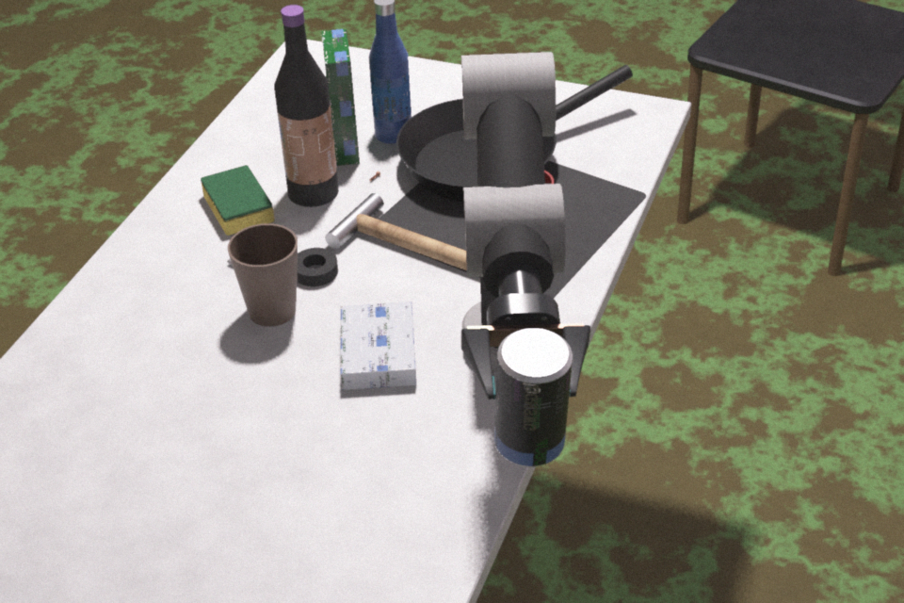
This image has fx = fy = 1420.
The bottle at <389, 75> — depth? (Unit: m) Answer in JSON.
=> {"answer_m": 2.13}
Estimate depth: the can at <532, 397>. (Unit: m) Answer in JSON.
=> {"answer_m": 1.24}
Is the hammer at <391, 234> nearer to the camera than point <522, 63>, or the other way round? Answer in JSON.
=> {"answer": "point <522, 63>"}
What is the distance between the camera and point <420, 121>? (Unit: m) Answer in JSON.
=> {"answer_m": 2.19}
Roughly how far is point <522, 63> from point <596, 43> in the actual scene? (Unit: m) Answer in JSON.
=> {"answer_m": 2.61}
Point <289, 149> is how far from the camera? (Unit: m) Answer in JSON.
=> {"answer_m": 2.03}
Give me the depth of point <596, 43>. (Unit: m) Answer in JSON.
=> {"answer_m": 4.06}
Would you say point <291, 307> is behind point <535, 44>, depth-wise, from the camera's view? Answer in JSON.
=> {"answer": false}
